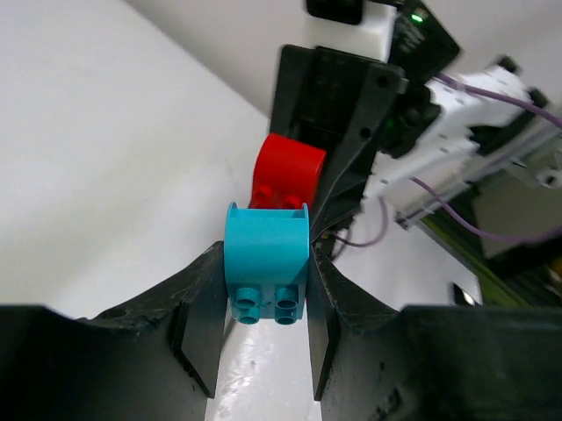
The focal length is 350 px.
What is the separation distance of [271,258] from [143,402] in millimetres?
71

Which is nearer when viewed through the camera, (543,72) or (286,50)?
(286,50)

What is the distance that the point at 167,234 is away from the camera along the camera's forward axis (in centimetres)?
49.3

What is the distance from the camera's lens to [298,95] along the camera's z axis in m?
0.23

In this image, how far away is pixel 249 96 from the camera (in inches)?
32.48

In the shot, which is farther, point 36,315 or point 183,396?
point 183,396

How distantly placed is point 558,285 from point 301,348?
15.829 ft

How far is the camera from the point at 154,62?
0.69 meters

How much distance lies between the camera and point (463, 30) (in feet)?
2.01

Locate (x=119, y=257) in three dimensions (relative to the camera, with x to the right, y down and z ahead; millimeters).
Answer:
(-205, 56, 437)

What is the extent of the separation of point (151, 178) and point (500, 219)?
13.119 feet

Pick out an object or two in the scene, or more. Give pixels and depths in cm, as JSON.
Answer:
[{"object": "teal lego", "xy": [266, 250], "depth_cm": 12.8}]

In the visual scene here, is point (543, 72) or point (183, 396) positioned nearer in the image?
point (183, 396)

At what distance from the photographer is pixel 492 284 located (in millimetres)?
3228

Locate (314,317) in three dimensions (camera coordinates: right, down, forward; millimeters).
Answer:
(11, 33, 110)

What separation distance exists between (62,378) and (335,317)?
0.05m

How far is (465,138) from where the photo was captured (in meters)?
0.51

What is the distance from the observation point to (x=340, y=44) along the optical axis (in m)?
0.23
